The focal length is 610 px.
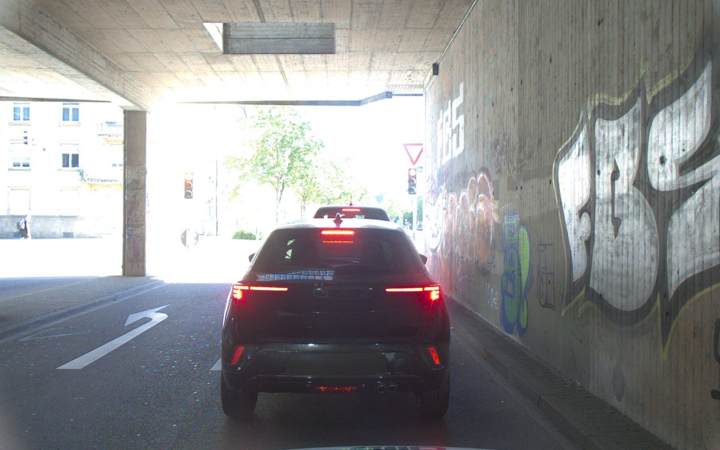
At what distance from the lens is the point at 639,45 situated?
179 inches

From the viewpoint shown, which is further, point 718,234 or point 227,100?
point 227,100

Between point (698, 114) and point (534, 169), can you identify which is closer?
point (698, 114)

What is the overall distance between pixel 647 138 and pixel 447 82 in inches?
336

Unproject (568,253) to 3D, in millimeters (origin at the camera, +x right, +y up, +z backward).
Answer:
(1993, -298, -5953)

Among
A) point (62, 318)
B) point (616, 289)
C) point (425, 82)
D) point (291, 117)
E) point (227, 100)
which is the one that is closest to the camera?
point (616, 289)

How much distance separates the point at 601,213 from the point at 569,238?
0.77m

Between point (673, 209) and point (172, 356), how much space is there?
528 centimetres

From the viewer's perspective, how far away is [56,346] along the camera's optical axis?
24.3 ft

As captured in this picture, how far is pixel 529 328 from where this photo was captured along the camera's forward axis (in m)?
7.14

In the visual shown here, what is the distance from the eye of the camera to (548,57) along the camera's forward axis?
21.5 ft

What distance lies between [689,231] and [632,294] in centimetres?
86

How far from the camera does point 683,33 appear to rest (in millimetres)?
3962

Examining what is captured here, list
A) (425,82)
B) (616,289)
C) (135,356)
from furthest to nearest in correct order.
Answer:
(425,82) → (135,356) → (616,289)

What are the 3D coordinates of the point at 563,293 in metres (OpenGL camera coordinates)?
(1.98, -0.69, -6.05)

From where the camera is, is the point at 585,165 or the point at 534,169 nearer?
the point at 585,165

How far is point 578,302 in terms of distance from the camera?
5671 millimetres

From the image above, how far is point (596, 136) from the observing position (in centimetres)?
536

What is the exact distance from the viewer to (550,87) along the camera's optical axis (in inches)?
254

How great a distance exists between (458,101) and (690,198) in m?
7.85

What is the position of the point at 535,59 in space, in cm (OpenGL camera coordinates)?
(195, 177, -697)

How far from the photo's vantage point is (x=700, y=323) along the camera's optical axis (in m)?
3.77

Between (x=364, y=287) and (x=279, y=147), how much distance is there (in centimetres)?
5105
